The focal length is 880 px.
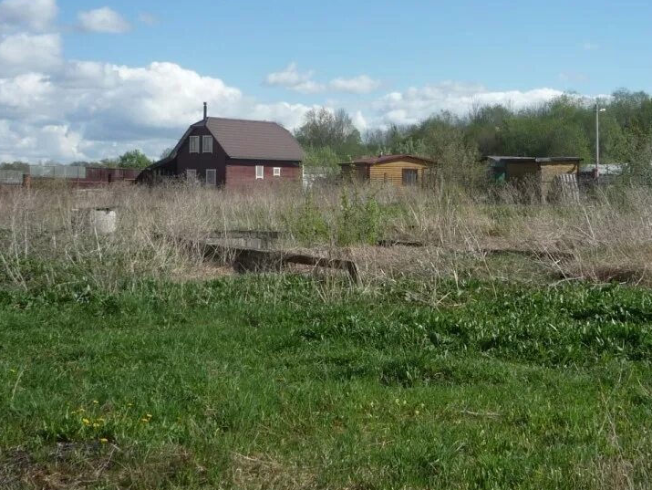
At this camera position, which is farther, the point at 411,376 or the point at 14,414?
the point at 411,376

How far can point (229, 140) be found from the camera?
60754 mm

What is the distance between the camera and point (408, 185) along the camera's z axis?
78.7 feet

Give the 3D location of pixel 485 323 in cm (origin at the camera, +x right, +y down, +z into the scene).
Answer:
(189, 93, 1035)

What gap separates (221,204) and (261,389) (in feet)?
62.6

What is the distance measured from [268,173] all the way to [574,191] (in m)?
41.3

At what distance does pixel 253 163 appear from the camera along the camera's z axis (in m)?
61.1

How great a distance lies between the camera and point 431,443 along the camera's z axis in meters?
6.00

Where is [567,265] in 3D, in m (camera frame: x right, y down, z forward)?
(4.16, 0.35, 14.92)

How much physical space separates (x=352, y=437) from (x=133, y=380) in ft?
8.54

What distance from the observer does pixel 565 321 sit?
10.3 m

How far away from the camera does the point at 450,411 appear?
691cm

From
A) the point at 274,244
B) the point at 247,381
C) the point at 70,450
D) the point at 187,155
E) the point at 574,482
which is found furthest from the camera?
the point at 187,155

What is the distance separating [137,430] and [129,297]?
24.3ft

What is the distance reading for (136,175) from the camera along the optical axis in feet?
197

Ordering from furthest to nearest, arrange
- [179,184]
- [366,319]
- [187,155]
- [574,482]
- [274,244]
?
[187,155] > [179,184] > [274,244] > [366,319] > [574,482]

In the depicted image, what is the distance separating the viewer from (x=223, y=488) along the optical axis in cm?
536

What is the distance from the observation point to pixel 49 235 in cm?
1808

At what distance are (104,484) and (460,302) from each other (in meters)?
7.91

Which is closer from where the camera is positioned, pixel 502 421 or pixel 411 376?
pixel 502 421

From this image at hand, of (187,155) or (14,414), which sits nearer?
(14,414)

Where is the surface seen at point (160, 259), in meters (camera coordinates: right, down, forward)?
(-2.96, 0.25, 16.14)

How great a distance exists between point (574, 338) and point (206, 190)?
81.4ft
